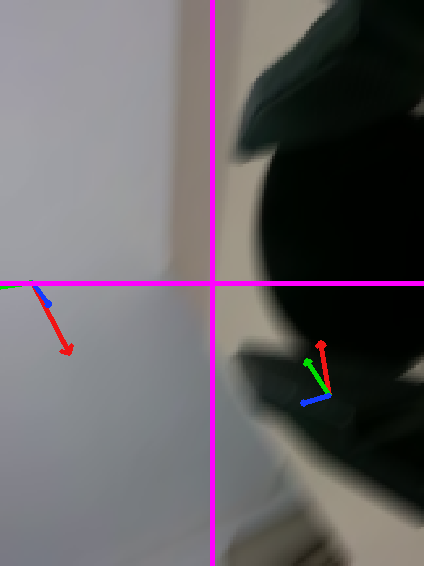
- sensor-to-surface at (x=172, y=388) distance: 78.5 cm
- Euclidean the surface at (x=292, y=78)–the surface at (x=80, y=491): 96.5 cm
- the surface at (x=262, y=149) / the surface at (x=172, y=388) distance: 75.0 cm
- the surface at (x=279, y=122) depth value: 7.9 cm
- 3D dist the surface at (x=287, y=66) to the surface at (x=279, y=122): 1.4 cm
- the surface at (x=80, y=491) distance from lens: 80.1 cm
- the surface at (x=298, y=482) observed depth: 34.3 cm
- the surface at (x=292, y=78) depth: 6.5 cm
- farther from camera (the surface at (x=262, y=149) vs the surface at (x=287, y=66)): the surface at (x=262, y=149)
